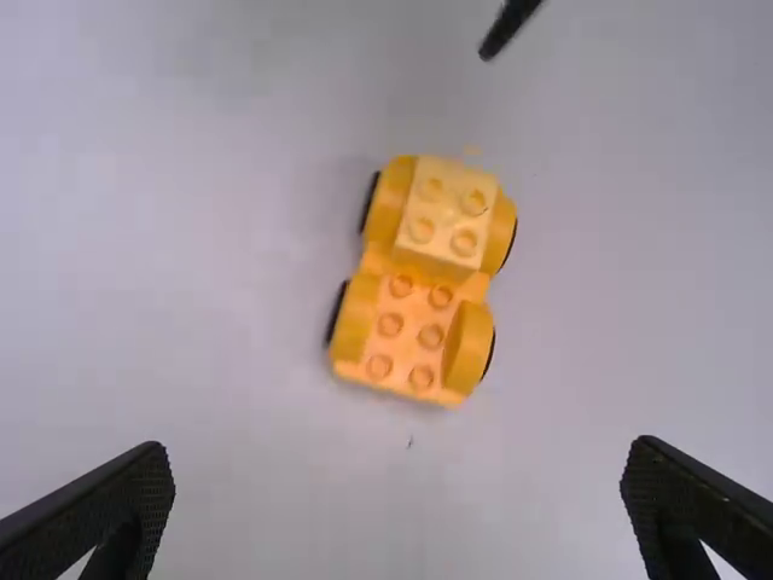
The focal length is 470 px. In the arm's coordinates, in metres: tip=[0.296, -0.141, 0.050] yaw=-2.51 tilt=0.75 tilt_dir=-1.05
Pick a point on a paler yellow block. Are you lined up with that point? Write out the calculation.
Paler yellow block: pixel (447, 216)
Spot straight below the gripper: (375, 451)
Gap right in the picture ≈ 0.023 m
Gap up in the picture ≈ 0.079 m
Picture right, in the arm's axes = (cos(yaw), sin(yaw)) = (cos(-2.51), sin(-2.51)) = (-0.807, -0.590)
Picture up, in the arm's axes = (-sin(yaw), cos(yaw)) = (0.590, -0.807)
Move = gap right * picture right + gap up * picture up = 0.023 * (-0.807, -0.590) + 0.079 * (0.590, -0.807) = (0.028, -0.077) m
Goal = tip + move = (0.296, -0.141) + (0.028, -0.077) = (0.324, -0.218) m
Distance to move = sqrt(0.028^2 + (-0.077)^2) = 0.082 m
Lined up (within 0.02 m)? 0.082 >= 0.02, so no
